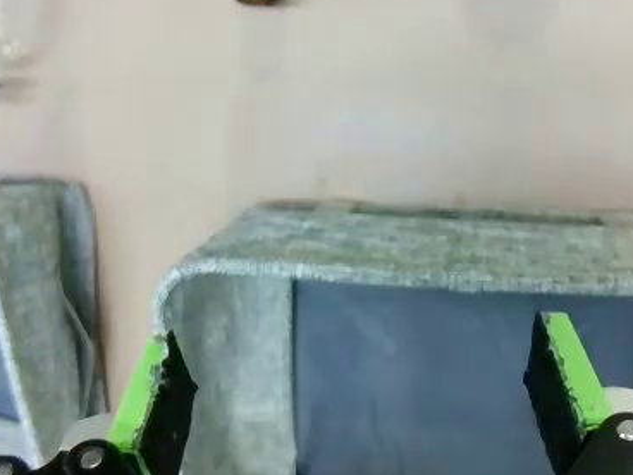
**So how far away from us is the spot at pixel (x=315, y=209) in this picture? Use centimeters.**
~37.3 centimeters

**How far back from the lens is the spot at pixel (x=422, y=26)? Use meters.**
~0.346 meters

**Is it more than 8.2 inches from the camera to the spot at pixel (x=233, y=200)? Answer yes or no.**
yes

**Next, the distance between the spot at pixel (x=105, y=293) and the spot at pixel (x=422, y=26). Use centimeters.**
~29.4 centimeters

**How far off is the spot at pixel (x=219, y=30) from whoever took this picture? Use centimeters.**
~38.8 centimeters

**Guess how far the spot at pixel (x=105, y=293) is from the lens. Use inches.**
~17.8 inches

